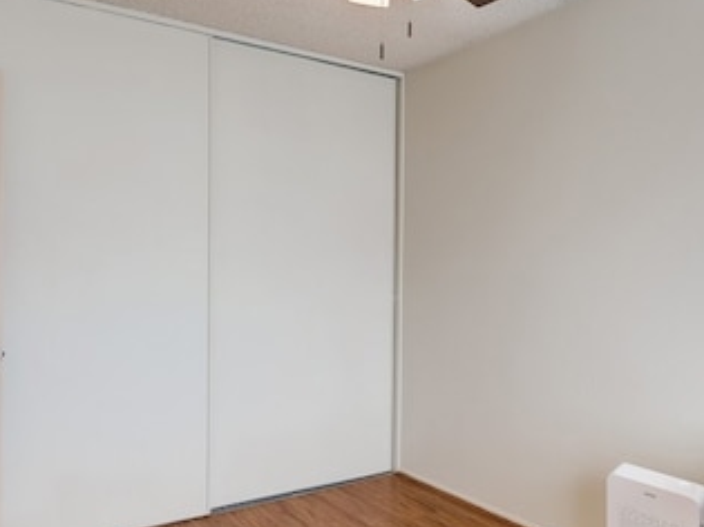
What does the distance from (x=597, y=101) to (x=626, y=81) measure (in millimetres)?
156

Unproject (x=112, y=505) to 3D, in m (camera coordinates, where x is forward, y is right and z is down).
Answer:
(3.08, -1.16, 1.18)

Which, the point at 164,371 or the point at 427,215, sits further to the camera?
the point at 427,215

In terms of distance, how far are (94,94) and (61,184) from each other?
18.1 inches

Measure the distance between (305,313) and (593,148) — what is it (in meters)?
1.83

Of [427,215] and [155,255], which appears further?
[427,215]

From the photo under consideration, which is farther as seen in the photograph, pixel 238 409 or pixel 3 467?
pixel 238 409

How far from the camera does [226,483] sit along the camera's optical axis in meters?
3.44

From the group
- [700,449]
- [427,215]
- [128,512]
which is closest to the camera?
[700,449]

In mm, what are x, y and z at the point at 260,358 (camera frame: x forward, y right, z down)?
(3588, -518, 541)

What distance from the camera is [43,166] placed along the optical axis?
291 centimetres

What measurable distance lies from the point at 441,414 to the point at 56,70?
2721 mm

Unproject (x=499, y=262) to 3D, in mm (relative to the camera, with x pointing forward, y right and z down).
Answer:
(3356, 788, -4)

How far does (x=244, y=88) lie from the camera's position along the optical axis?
3517 millimetres

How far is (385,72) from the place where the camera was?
403 cm

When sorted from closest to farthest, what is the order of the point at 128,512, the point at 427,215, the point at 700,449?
the point at 700,449
the point at 128,512
the point at 427,215

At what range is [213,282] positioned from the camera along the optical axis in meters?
3.41

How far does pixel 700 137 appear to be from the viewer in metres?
2.47

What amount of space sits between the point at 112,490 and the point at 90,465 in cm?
17

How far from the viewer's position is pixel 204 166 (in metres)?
3.32

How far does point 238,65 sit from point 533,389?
2.33 meters

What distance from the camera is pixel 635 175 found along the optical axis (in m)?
2.70

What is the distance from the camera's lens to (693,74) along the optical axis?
2486mm
